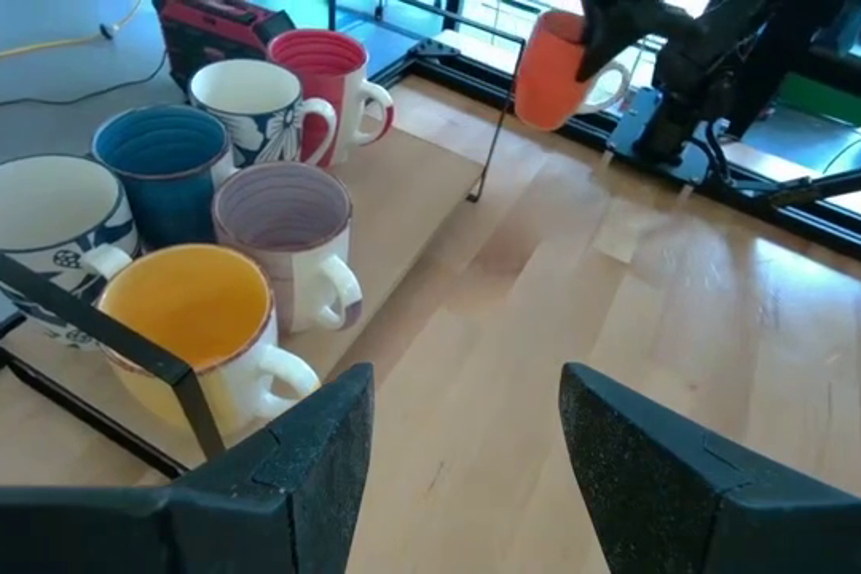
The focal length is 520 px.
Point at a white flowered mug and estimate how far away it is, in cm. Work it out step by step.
Pixel: (244, 90)
Edge pixels: (213, 114), (333, 108)
Size in pixels = √((333 - 213)² + (114 - 108)²) = 120 px
Physical size ≈ 9.3 cm
Depth = focal length · physical size / size in pixels = 520 · 9.3 / 120 = 40.3 cm
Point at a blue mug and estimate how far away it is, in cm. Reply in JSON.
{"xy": [163, 145], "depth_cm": 37.0}
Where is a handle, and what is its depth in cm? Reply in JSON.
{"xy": [283, 365], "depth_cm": 27.6}
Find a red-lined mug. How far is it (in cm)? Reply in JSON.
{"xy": [319, 55], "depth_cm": 46.7}
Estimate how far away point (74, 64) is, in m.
2.178
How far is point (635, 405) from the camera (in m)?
0.083
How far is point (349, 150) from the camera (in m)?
0.541
